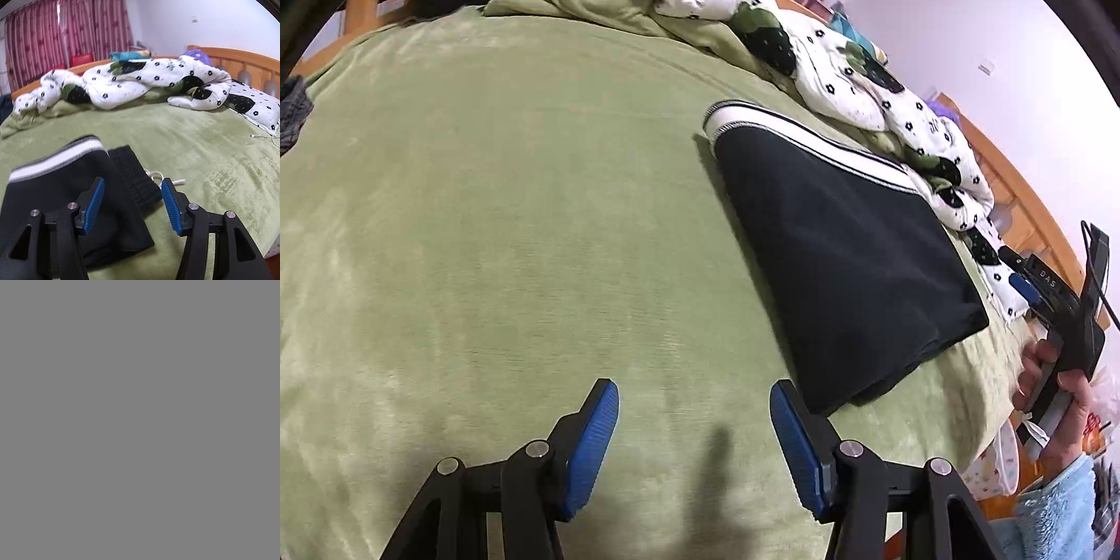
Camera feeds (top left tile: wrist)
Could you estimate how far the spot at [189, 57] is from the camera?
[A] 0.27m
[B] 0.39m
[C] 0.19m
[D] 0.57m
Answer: [D] 0.57m
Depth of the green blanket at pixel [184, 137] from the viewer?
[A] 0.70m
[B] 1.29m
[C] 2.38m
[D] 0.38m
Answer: [D] 0.38m
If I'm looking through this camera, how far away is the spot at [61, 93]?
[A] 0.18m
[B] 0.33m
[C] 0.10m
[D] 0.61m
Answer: [D] 0.61m
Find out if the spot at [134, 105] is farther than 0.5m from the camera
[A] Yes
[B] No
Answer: [A] Yes
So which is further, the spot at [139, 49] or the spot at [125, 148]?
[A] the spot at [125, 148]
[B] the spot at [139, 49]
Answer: [B] the spot at [139, 49]
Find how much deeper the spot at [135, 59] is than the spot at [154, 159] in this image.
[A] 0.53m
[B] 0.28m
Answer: [A] 0.53m
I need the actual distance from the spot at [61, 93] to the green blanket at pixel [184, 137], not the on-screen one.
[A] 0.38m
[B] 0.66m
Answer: [B] 0.66m
